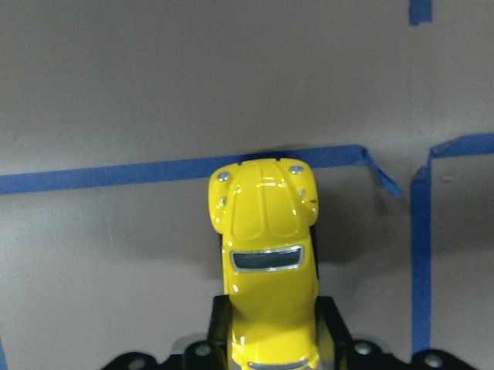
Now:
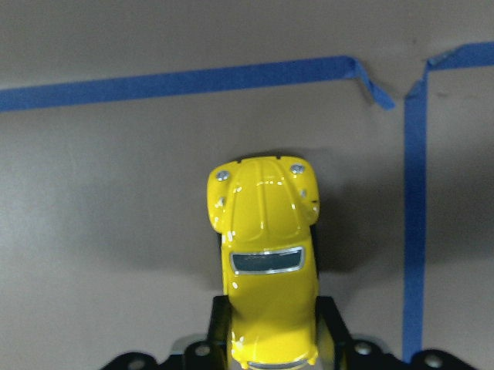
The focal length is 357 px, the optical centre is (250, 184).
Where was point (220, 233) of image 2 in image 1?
moved
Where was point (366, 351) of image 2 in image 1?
on the gripper
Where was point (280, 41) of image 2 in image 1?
[298, 132]
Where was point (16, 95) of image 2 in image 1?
[60, 176]
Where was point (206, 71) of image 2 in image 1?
[231, 157]
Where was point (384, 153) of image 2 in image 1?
[392, 229]
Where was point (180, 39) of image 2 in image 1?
[208, 130]
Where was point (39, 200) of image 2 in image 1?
[78, 267]
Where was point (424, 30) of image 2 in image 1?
[429, 123]
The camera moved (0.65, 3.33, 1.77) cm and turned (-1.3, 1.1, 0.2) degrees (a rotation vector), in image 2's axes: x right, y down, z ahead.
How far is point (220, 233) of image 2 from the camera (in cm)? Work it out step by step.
In image 1: it moved, so can't triangulate
Depth by eye ≈ 16.0 cm
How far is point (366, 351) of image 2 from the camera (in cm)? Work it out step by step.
In image 1: it moves with the camera, so can't triangulate
Depth by eye ≈ 11.0 cm
